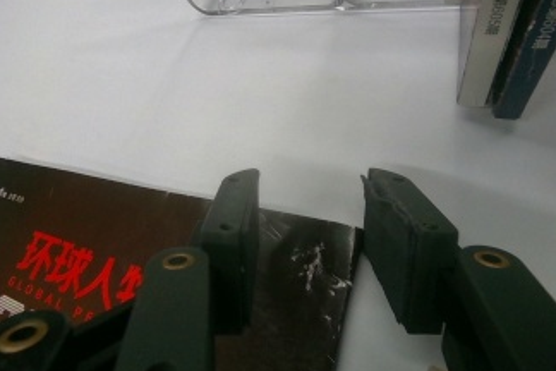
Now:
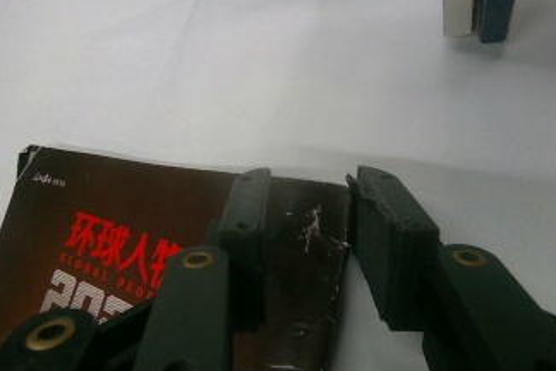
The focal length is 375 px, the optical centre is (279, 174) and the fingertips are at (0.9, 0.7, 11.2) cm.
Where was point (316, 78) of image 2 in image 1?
[320, 123]
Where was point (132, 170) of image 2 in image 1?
[104, 189]
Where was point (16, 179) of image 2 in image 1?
out of view
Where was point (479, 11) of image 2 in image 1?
[499, 87]
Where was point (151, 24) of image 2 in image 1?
[144, 45]
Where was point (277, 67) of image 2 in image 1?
[278, 107]
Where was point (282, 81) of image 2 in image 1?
[283, 121]
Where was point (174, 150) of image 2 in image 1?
[156, 173]
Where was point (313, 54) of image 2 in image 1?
[317, 99]
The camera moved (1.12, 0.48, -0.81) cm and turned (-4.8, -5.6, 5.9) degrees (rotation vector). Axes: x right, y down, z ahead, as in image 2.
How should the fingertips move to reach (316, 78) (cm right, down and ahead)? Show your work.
Same point in image 1: (320, 123)
Lens distortion: small
With the camera's turn undone = (320, 123) rotated by (4.8, 5.6, -5.9) degrees = (351, 84)
Parallax in x = 351 − 316 = 35 px
Pixels from centre = 351 − 279 = 72 px
Depth = (focal length × move right − pixels from centre × move ahead) ÷ parallax = (375 × 1.12 − 72 × (-0.81)) ÷ 35 = (420 − (-58.32)) ÷ 35 = 478.32 ÷ 35 = 13.7 cm
Right of the camera = (x − centre x) × depth ÷ focal length = (316 − 279) × 13.7 ÷ 375 = 1.4 cm
Down from the camera = (y − centre y) × depth ÷ focal length = (78 − 174) × 13.7 ÷ 375 = -3.5 cm
Offset = (right, down, depth) − fingertips = (1.4, -3.5, 13.7) − (0.9, 0.7, 11.2) = (0.5, -4.2, 2.5) cm
Between the fingers? no
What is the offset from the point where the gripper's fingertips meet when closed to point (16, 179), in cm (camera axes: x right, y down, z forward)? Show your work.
Same point in image 1: out of view, so can't triangulate
Depth by eye ≈ 22.7 cm
Right of the camera ≈ -16.1 cm
Down from the camera ≈ 0.3 cm
Offset = (right, down, depth) − fingertips = (-16.1, 0.3, 22.7) − (0.9, 0.7, 11.2) = (-17.0, -0.4, 11.5) cm
Between the fingers? no
